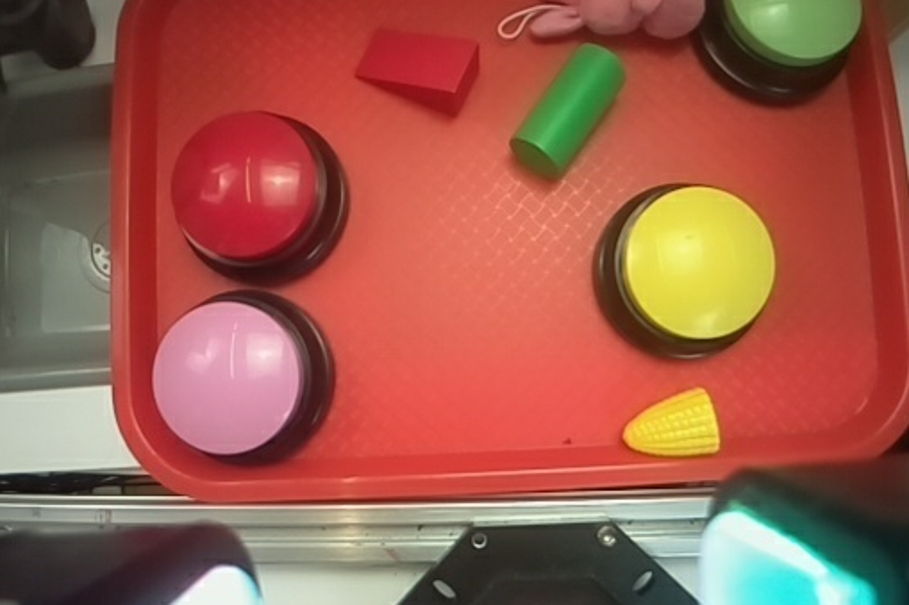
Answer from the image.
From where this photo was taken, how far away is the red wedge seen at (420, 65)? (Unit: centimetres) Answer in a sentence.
The scene depth at the red wedge seen at (420, 65) is 29.5 centimetres.

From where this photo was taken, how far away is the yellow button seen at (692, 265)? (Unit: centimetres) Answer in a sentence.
The scene depth at the yellow button seen at (692, 265) is 27.0 centimetres.

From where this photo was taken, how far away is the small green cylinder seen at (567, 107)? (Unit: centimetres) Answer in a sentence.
The scene depth at the small green cylinder seen at (567, 107) is 28.2 centimetres.

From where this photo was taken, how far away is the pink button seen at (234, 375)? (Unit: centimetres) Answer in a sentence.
The scene depth at the pink button seen at (234, 375) is 26.2 centimetres.

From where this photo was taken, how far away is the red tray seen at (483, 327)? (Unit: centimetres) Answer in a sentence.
The scene depth at the red tray seen at (483, 327) is 30.2 centimetres.

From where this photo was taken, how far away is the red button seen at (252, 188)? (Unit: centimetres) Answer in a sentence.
The scene depth at the red button seen at (252, 188) is 27.4 centimetres.

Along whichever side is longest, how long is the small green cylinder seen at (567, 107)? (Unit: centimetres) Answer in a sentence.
The object referred to as the small green cylinder seen at (567, 107) is roughly 6.9 centimetres long.

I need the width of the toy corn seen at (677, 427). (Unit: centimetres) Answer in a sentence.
The estimated width of the toy corn seen at (677, 427) is 2.9 centimetres.

